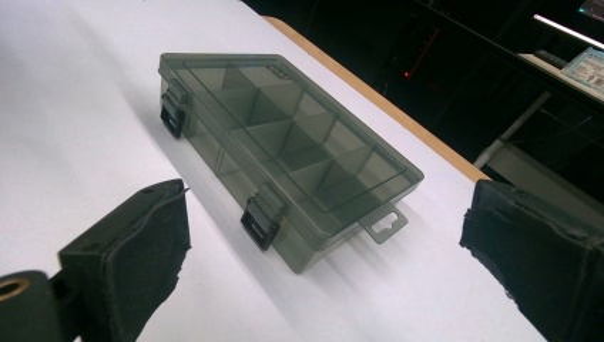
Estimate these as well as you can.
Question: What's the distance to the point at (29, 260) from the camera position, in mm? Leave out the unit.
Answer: 149

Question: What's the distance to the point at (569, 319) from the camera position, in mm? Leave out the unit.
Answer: 62

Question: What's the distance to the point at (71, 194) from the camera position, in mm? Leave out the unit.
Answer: 182

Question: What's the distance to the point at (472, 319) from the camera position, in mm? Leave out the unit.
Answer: 223

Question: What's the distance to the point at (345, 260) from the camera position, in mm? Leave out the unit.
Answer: 221

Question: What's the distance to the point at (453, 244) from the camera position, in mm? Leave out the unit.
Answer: 281

